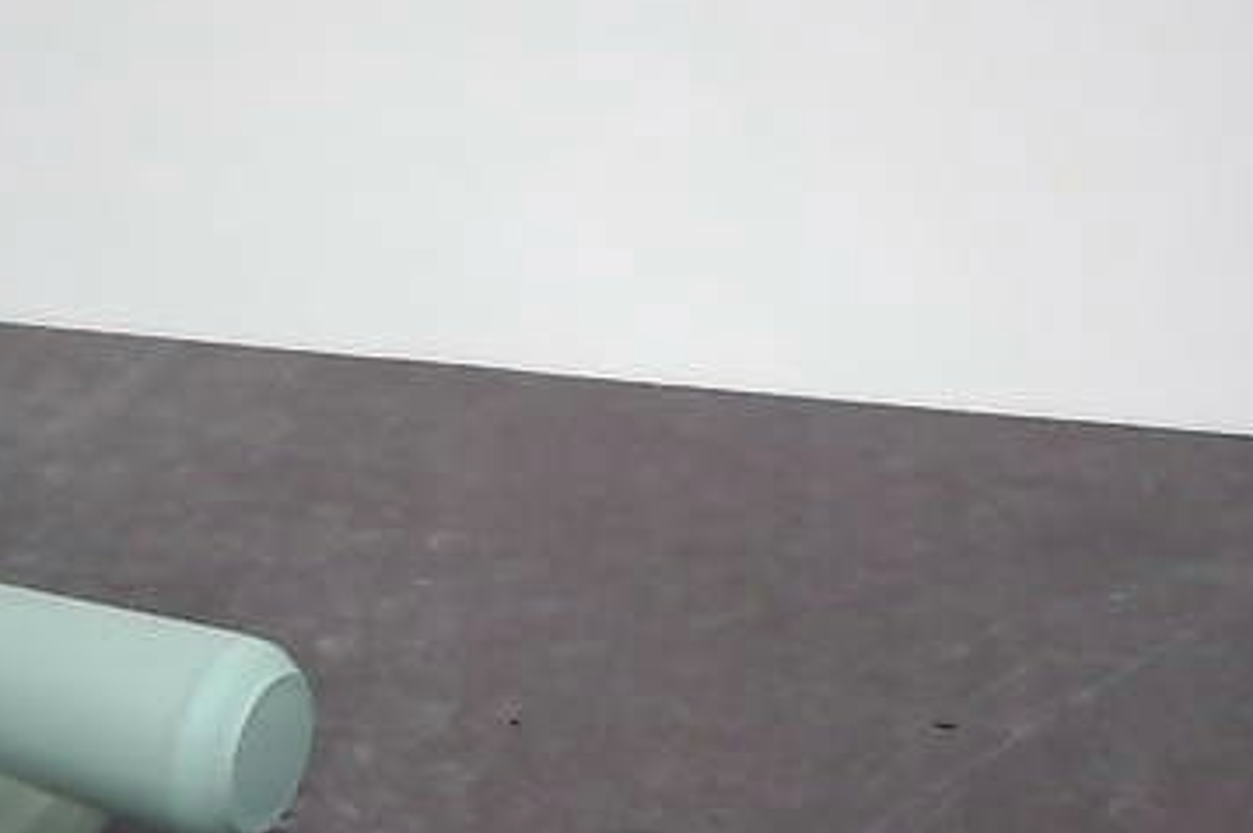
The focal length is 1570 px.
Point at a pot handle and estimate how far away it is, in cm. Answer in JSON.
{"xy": [152, 719], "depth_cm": 22.7}
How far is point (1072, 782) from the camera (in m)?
0.44
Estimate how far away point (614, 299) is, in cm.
74.0
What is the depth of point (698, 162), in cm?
71.1
